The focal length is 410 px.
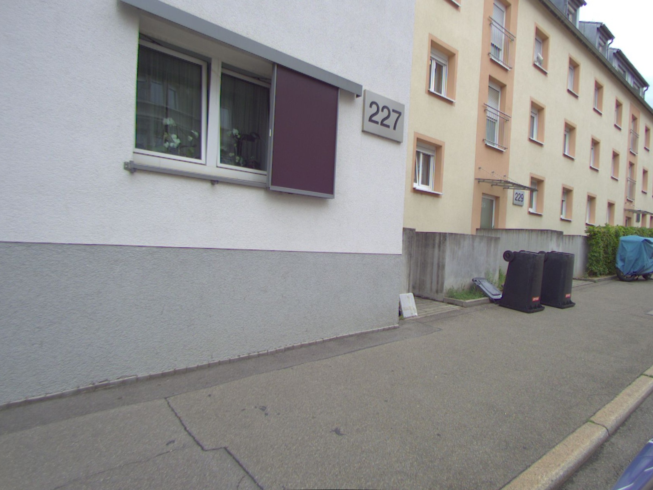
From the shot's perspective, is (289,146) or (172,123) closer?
(172,123)

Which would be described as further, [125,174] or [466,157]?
[466,157]

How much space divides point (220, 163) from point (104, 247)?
1384mm

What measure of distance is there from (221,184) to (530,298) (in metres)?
5.71

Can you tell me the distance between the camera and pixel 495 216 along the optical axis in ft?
43.8

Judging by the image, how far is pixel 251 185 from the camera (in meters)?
4.15

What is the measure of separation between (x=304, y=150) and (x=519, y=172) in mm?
11978

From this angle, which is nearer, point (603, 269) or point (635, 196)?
point (603, 269)

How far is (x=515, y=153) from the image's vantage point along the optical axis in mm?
13691

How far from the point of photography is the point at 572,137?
1728cm

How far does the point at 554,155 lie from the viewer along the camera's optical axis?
15.8 meters

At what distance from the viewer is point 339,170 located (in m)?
4.87

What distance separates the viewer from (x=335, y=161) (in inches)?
183

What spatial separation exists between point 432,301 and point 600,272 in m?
7.81

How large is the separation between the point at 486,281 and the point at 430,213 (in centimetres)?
332

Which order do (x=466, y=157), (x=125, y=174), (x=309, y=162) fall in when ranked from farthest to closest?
(x=466, y=157), (x=309, y=162), (x=125, y=174)

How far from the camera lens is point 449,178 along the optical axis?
37.3 feet

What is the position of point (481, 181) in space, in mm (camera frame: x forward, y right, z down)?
(12437, 4813, -1909)

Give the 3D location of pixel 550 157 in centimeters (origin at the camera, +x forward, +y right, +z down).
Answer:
(1551, 872, -326)

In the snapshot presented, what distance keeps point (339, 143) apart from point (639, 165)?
85.3 feet

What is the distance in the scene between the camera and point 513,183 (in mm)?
12402

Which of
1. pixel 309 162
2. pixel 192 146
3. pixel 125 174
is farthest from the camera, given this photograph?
pixel 309 162

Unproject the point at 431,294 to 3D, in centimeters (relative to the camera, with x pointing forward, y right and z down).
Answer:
(771, 200, 90)
